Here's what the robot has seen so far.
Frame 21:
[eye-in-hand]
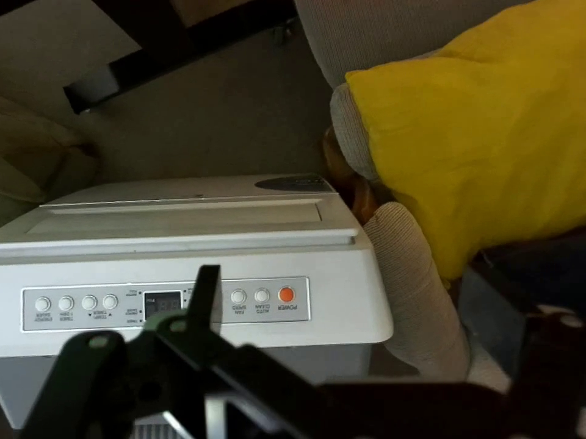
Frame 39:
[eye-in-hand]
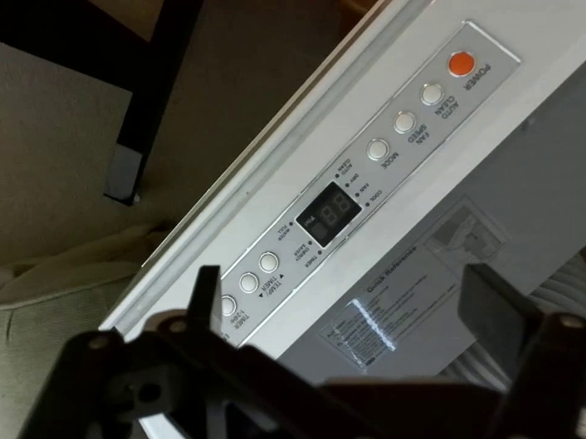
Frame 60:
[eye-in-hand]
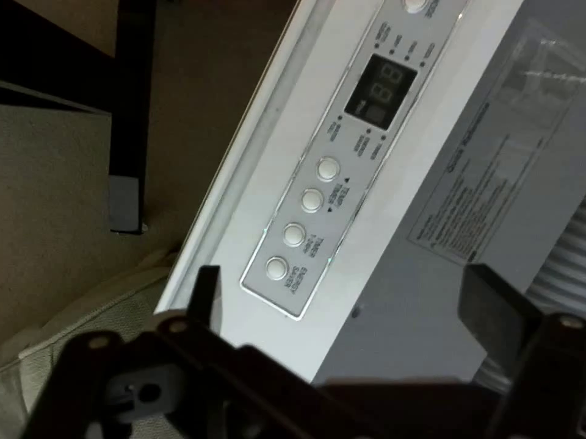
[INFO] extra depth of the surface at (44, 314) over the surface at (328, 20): 92.1 cm
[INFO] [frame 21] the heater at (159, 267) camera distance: 47.8 cm
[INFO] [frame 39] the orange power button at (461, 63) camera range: 30.9 cm
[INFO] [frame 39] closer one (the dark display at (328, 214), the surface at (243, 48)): The dark display at (328, 214)
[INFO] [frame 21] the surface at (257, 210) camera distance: 59.1 cm
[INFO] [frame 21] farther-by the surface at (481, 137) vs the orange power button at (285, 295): 23.9 cm
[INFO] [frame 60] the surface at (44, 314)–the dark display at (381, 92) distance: 124.1 cm
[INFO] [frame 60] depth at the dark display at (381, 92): 28.2 cm
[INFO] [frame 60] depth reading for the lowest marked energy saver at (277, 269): 29.9 cm
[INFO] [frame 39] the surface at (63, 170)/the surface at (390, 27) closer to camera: The surface at (390, 27)
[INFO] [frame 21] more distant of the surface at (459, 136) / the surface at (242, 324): The surface at (459, 136)
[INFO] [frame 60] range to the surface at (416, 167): 28.0 cm
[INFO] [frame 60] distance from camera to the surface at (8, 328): 121.8 cm
